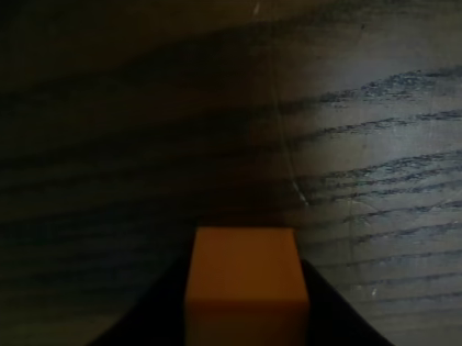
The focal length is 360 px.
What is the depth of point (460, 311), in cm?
10.7
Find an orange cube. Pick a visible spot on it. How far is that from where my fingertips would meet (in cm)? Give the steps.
Where the fingertips would meet: at (240, 281), depth ≈ 9.6 cm
Orange cube: at (248, 305), depth ≈ 7.3 cm
Ahead = object depth - fingertip depth = 7.3 - 9.6 = -2.3 cm
Right of the fingertips ≈ 0.2 cm
Down from the fingertips ≈ -0.3 cm
Total distance = sqrt(ahead^2 + right^2 + down^2) = sqrt((-2.3)^2 + 0.2^2 + (-0.3)^2) = 2.3 cm
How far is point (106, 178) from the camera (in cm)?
9.0
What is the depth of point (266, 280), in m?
0.079
